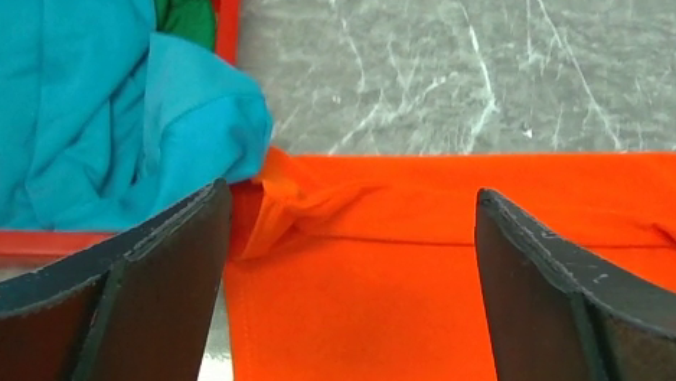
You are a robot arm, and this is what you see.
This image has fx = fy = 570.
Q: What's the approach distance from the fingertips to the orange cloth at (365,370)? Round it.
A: 0.03 m
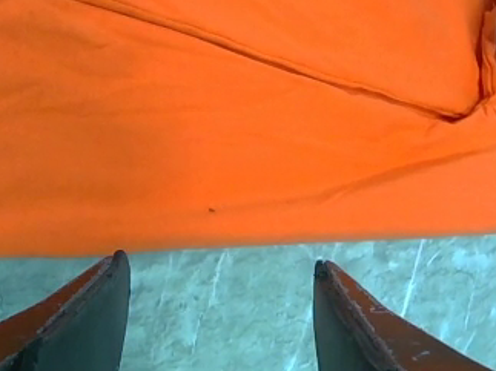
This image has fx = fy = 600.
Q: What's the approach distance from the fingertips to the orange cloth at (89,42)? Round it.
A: 0.13 m
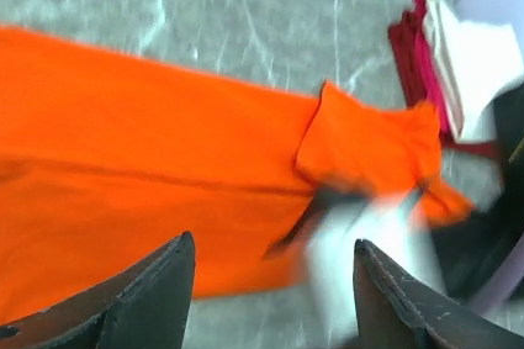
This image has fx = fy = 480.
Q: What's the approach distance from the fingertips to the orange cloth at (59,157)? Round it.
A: 0.16 m
